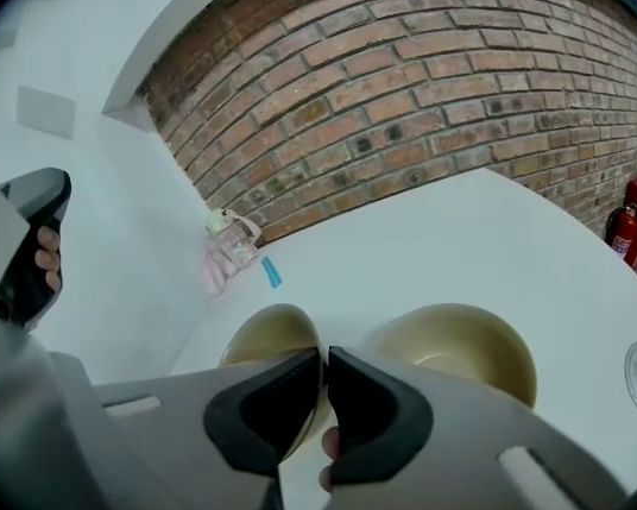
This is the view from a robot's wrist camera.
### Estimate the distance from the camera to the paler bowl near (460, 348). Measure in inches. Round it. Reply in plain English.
4 inches or so.

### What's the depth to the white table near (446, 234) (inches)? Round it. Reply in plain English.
Around 10 inches.

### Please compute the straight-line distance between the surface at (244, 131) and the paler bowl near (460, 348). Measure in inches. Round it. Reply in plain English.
23 inches or so.

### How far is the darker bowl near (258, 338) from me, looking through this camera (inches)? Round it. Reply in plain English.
6 inches from the camera.

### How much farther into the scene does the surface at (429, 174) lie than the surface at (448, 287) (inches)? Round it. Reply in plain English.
About 8 inches further away.

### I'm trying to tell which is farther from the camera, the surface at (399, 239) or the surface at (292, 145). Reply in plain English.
The surface at (292, 145) is farther.

